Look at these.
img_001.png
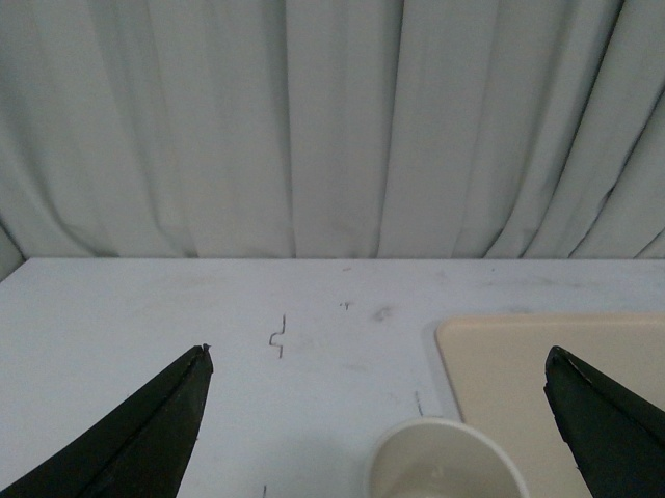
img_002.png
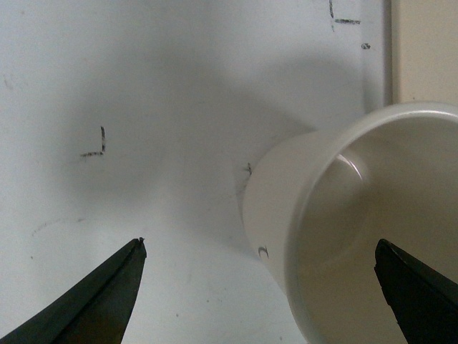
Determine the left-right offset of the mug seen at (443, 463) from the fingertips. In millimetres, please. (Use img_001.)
right by 70 mm

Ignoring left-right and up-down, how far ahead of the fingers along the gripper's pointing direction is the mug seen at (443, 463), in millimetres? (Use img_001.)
around 103 mm

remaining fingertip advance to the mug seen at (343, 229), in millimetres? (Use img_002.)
around 59 mm

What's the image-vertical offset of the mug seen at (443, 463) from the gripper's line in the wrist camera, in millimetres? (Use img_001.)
down by 206 mm

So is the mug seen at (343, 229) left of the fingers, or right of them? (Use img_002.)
right

